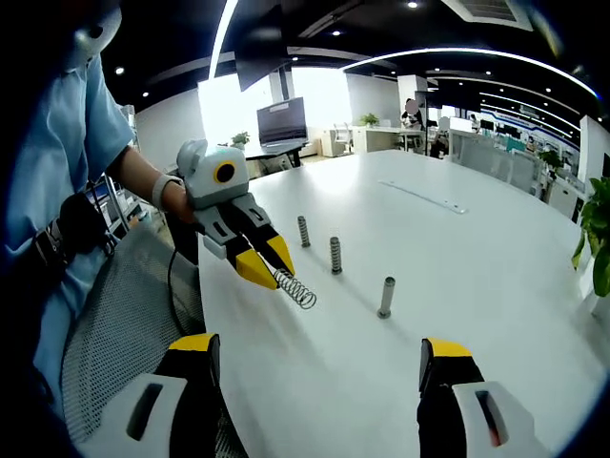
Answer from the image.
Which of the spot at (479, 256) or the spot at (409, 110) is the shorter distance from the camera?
the spot at (479, 256)
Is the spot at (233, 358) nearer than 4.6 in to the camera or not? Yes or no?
no
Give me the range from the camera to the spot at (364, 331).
8.5 in
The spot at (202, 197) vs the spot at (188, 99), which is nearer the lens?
the spot at (202, 197)
